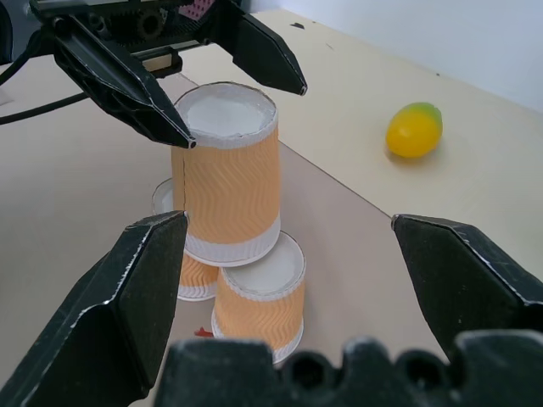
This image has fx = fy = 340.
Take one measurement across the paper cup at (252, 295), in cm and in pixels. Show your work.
True size ≈ 5.9 cm
Edge pixels: (216, 294), (303, 298)
Size in the image = √((303 - 216)² + (298 - 294)²) = 87 px
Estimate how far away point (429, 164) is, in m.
0.45
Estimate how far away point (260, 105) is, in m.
0.18
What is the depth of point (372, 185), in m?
0.41
